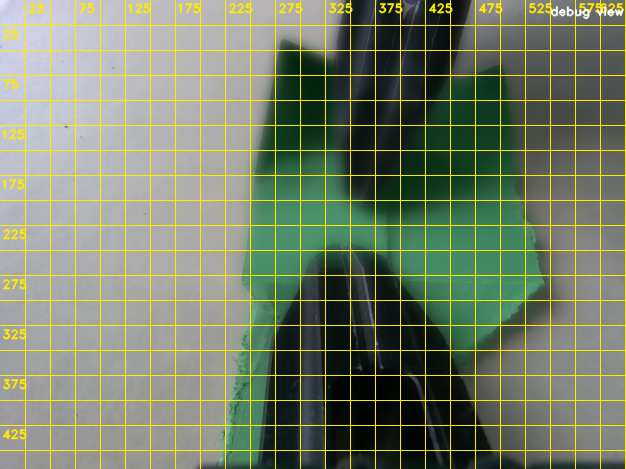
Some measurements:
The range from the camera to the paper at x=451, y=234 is 103mm.
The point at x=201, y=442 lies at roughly 85mm from the camera.
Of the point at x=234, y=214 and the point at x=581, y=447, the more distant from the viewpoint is the point at x=234, y=214.
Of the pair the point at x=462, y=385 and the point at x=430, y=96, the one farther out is the point at x=430, y=96.
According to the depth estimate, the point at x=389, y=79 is 96mm from the camera.
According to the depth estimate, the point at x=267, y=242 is 107mm from the camera.
